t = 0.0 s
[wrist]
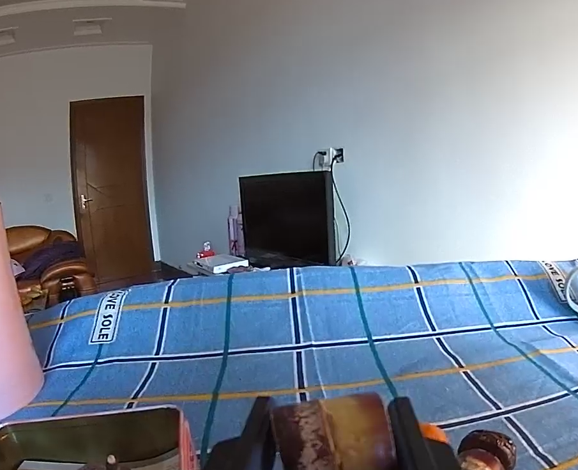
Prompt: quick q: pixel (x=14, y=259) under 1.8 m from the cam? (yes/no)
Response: No

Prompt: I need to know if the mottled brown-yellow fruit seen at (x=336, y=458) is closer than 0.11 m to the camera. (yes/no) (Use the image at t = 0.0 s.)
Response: Yes

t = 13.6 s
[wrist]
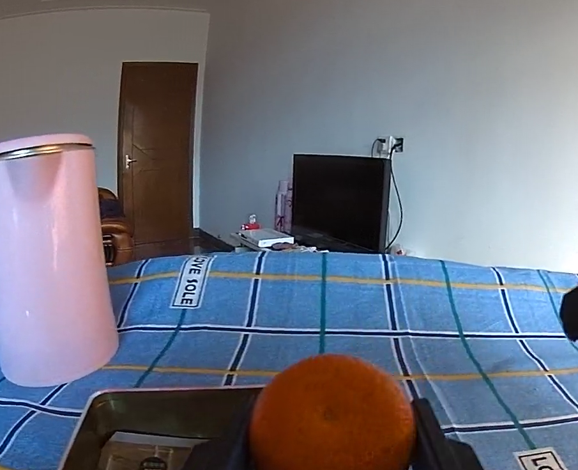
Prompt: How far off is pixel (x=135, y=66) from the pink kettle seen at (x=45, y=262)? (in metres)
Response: Approx. 4.33 m

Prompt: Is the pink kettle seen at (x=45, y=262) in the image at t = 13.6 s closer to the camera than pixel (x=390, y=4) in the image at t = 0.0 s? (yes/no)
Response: Yes

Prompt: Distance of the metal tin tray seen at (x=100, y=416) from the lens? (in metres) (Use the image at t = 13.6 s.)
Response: Approx. 0.21 m

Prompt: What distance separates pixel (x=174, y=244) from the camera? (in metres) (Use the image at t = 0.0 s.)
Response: Approx. 3.99 m

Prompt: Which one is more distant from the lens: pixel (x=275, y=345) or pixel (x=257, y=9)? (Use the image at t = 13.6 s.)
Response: Pixel (x=257, y=9)

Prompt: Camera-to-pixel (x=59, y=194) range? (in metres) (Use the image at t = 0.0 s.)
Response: Approx. 3.69 m

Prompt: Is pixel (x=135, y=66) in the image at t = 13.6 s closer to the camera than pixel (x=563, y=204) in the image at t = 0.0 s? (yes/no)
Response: No

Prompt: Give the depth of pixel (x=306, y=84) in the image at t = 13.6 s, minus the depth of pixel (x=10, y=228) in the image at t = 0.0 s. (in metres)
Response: -0.68 m

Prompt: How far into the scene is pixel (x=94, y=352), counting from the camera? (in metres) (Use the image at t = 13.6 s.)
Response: Approx. 0.32 m

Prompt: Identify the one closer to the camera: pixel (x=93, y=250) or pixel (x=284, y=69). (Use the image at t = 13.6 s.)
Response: Pixel (x=93, y=250)

